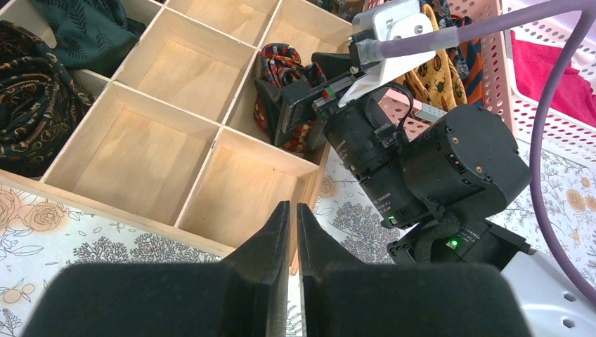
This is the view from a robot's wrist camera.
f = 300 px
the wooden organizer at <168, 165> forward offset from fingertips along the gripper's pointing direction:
12.8 centimeters
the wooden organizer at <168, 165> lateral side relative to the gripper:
left
